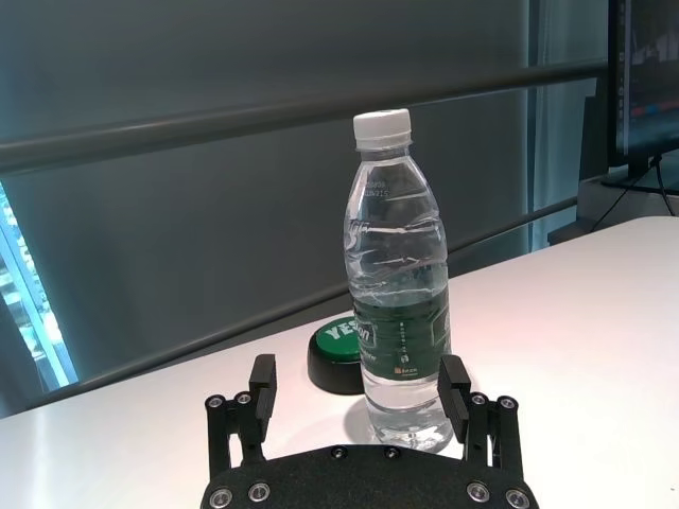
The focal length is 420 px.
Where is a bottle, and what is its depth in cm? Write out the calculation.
Pixel: (395, 235)
Edges: (349, 283), (447, 279)
Span in pixels = √((447 − 349)² + (283 − 279)²) = 98 px
True span ≈ 5.8 cm
Distance from the camera = focal length × true span / span in pixels = 420 × 5.8 / 98 = 24.9 cm
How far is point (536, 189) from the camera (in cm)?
131.6
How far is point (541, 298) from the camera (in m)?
0.452
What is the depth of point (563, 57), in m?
1.214
